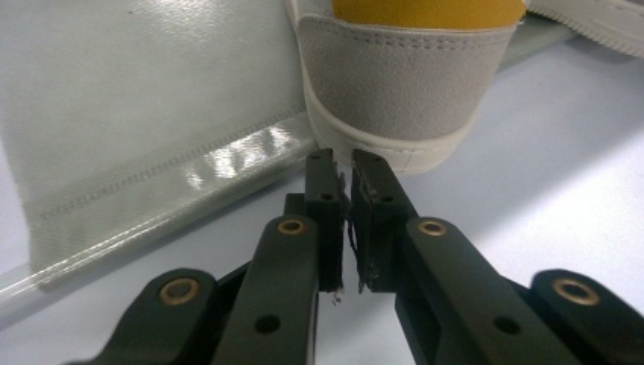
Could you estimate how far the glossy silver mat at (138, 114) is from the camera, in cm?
13.2 cm

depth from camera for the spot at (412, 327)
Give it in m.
0.074 m

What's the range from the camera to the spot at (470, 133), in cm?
15.2 cm

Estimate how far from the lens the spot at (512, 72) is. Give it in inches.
6.7 in

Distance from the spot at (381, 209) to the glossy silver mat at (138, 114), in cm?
10.9 cm

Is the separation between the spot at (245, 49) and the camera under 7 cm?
No

